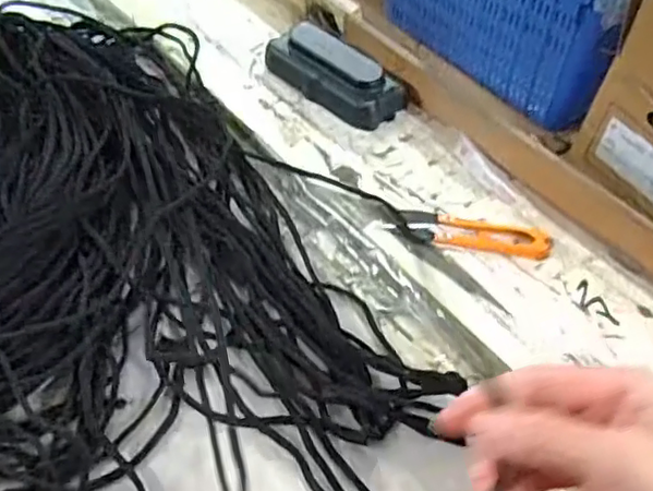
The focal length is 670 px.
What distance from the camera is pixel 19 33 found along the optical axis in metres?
0.48

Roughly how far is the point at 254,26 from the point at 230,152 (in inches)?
5.38

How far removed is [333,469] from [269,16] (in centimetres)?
36.6

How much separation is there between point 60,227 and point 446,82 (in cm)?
133.4

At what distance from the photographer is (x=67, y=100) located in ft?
1.49

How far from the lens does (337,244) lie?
41.8 centimetres

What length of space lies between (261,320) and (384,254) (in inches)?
3.38

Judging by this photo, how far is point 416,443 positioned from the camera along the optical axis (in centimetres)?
34.1

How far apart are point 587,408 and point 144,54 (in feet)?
1.32

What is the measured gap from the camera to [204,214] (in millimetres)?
422

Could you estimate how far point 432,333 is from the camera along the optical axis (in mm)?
382

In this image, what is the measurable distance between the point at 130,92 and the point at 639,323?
14.20 inches

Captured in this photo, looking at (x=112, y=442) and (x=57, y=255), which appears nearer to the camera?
(x=112, y=442)

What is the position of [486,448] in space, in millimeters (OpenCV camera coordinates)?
(64, 81, 268)

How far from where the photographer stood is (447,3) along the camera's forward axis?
1.52 m

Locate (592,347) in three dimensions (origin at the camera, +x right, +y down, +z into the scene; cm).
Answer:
(14.5, 5.6, 36.8)

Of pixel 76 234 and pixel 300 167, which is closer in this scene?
pixel 76 234

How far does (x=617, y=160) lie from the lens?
1.29 metres

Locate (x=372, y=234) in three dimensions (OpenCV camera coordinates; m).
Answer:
(0.028, -0.007, 0.413)

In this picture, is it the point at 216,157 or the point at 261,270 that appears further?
the point at 216,157

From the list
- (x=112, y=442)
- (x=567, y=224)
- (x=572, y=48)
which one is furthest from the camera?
(x=572, y=48)

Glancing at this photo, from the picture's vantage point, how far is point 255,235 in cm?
41.4

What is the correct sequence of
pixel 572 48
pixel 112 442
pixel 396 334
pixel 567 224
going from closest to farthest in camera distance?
pixel 112 442, pixel 396 334, pixel 567 224, pixel 572 48
